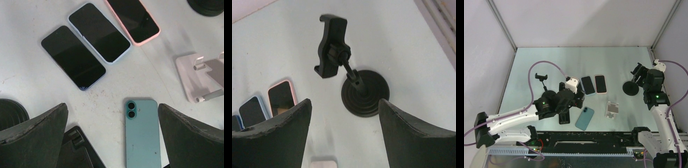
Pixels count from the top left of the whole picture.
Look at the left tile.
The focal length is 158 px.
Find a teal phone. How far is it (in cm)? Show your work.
Position in the image: (142, 135)
Edge pixels: (125, 137), (159, 136)
Apparent size = √((159 - 125)² + (137 - 136)²) = 34 px
Physical size ≈ 7.2 cm
Distance = focal length · physical size / apparent size = 158 · 7.2 / 34 = 33.5 cm
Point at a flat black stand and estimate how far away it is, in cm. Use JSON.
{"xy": [78, 154], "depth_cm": 23.5}
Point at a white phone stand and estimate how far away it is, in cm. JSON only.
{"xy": [219, 75], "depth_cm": 26.7}
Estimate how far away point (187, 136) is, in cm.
9.0
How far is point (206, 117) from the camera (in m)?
0.35
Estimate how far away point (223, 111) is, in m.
0.35
